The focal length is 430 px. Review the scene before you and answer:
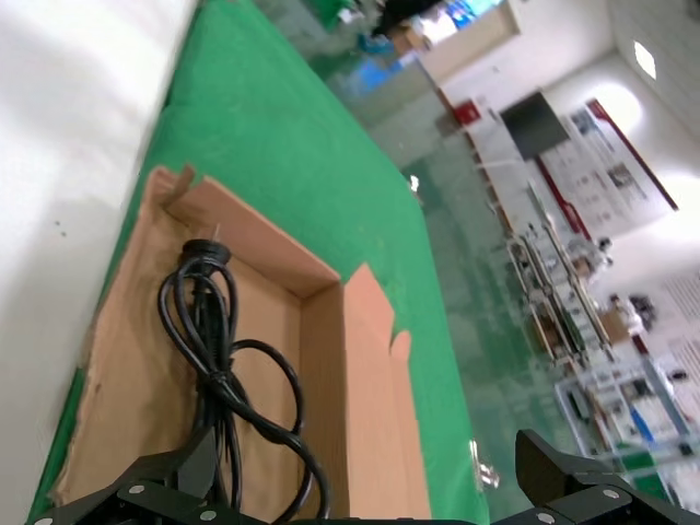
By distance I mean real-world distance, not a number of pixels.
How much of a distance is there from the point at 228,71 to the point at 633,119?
728.7 cm

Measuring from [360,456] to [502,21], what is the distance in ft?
22.399

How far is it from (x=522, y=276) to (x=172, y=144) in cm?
602.0

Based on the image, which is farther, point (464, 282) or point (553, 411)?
point (553, 411)

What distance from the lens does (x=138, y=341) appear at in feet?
0.946

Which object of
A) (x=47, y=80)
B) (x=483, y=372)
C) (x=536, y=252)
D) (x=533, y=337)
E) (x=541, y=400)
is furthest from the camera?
(x=536, y=252)

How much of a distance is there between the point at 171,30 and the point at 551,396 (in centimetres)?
512.7

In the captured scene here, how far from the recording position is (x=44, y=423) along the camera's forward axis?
0.769 ft

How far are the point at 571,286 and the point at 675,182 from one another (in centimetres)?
199.9

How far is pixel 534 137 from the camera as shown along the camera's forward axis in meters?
6.422

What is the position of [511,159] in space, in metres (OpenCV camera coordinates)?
(2.484, -1.640, 6.663)

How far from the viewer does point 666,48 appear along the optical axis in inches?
217.42

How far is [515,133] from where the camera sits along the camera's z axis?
6601 mm

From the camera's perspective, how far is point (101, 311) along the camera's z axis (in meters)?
0.236

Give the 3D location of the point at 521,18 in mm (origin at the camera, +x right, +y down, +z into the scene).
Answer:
(2345, -3415, 5880)

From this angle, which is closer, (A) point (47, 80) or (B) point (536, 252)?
(A) point (47, 80)

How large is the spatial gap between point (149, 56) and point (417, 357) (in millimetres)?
523

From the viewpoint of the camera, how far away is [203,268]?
0.331m

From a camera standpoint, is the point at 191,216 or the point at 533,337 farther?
the point at 533,337

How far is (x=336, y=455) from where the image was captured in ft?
1.139

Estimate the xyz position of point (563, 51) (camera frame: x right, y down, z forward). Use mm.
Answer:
(3095, -3103, 6197)

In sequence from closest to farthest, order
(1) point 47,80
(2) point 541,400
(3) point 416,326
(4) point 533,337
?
(1) point 47,80
(3) point 416,326
(2) point 541,400
(4) point 533,337

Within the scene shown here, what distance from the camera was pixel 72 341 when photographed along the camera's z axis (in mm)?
265
